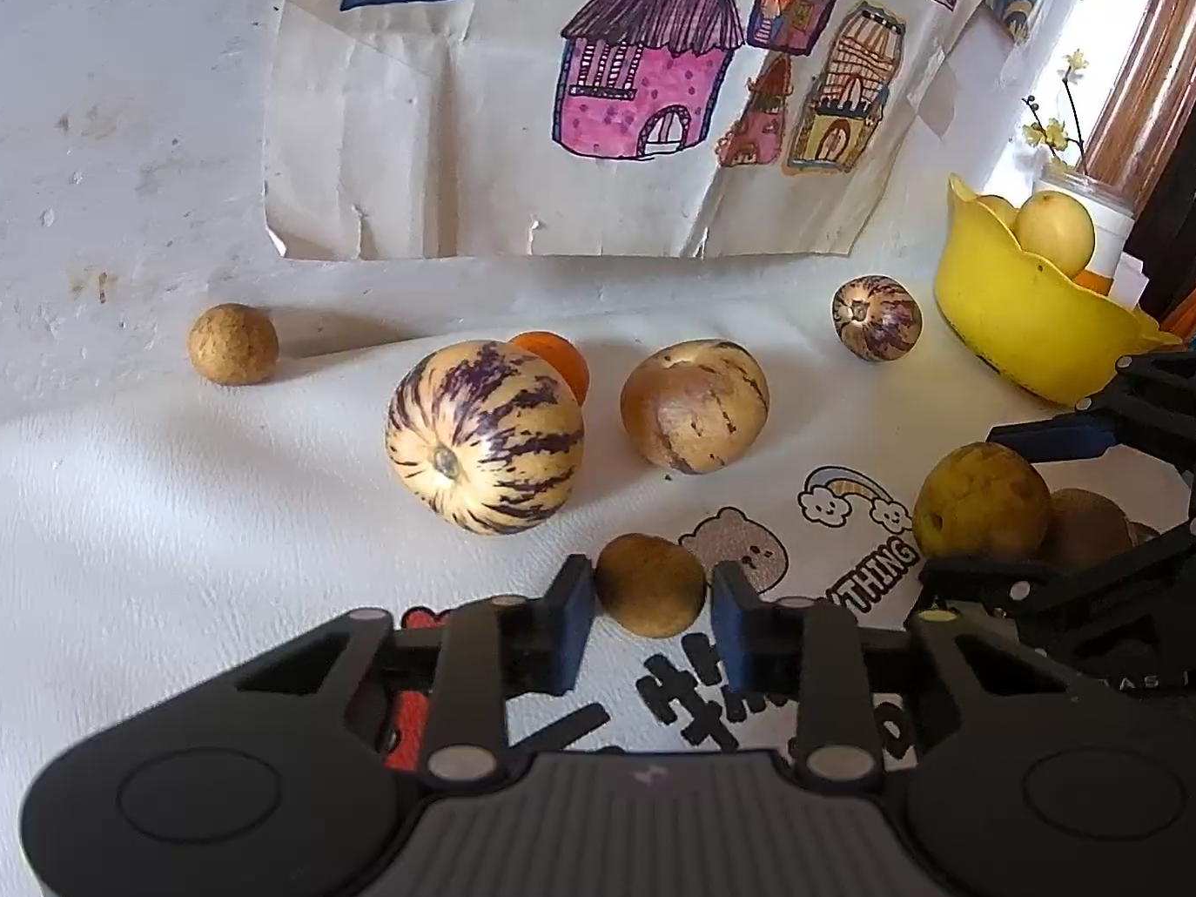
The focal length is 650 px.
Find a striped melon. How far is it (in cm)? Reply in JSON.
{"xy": [482, 438], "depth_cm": 14.7}
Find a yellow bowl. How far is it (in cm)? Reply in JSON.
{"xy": [1053, 336], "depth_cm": 36.7}
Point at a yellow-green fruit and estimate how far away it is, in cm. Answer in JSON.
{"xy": [985, 501], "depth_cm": 20.6}
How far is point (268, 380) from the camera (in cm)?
18.0
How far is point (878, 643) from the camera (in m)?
0.094
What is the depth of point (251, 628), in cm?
12.4
